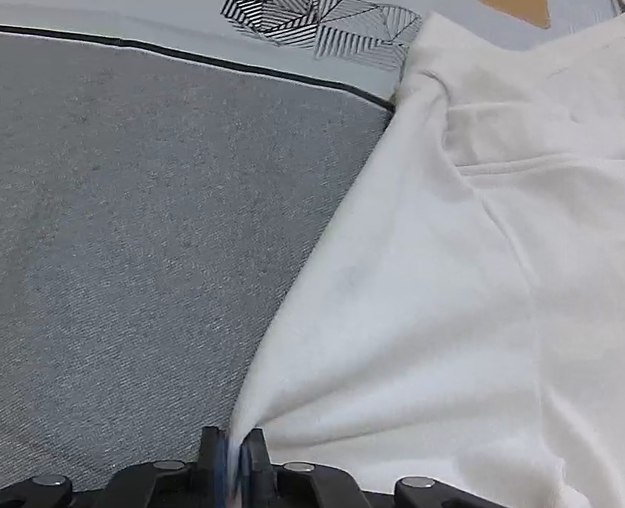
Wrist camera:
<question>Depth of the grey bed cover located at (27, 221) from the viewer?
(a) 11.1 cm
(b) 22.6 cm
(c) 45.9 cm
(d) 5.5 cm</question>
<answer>b</answer>
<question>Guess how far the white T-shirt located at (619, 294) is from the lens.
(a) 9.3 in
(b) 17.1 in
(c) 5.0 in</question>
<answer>a</answer>
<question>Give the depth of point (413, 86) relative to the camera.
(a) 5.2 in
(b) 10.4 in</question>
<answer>b</answer>
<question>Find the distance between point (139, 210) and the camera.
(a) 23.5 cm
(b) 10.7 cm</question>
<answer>a</answer>
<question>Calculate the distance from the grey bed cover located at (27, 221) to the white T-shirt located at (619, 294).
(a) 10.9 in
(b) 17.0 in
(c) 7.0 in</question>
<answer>a</answer>
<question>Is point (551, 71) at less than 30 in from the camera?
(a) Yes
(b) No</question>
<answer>a</answer>
